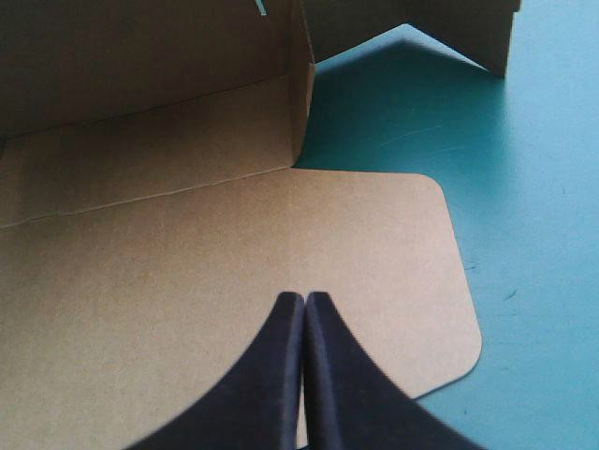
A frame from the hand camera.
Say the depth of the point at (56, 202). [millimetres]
It's about 373 millimetres away.
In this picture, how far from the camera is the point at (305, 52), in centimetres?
Maybe 29.0 centimetres.
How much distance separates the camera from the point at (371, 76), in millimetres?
About 364 millimetres.
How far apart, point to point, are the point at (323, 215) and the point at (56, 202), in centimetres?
Somewhere around 22.2 centimetres.
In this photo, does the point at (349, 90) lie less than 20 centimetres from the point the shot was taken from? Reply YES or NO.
NO
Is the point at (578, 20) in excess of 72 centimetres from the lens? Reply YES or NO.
NO
